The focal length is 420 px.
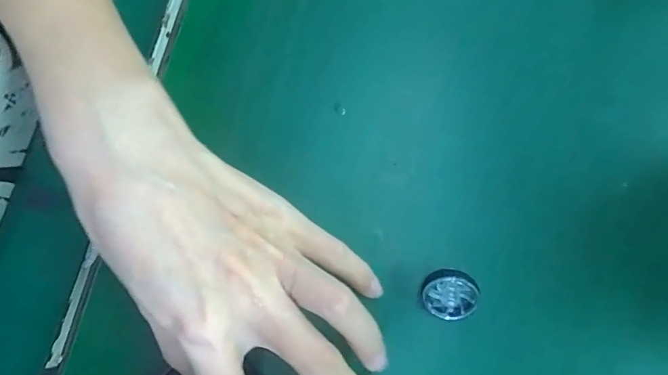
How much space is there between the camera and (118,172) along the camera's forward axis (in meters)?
0.150

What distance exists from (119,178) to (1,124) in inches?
3.89

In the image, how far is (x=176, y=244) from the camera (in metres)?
0.152

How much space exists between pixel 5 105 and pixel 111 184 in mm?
98

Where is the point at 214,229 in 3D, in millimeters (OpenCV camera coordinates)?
(-45, 16, 159)

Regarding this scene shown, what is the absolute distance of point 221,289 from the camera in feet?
0.505

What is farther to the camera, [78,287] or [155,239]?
[78,287]

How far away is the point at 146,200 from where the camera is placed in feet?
0.495

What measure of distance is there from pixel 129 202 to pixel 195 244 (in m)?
0.028

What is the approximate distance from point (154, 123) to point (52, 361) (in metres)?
0.145

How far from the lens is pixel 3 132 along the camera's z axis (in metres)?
0.202

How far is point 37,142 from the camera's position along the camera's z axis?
233mm

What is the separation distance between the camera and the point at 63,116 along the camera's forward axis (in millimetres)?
153

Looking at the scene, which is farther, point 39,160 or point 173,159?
point 39,160

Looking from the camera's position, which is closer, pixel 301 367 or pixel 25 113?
pixel 301 367

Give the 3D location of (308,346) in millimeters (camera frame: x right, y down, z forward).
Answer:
(-10, 62, 161)

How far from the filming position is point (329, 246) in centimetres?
18.3

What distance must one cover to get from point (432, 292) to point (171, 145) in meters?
0.133

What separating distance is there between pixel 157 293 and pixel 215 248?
0.026 meters

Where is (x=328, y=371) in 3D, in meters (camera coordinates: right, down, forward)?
(-0.002, 0.072, 0.164)

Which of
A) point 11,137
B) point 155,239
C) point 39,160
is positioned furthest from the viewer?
point 39,160

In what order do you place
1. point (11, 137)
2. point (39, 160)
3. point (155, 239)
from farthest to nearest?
point (39, 160) > point (11, 137) > point (155, 239)

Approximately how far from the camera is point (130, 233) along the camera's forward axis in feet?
0.494
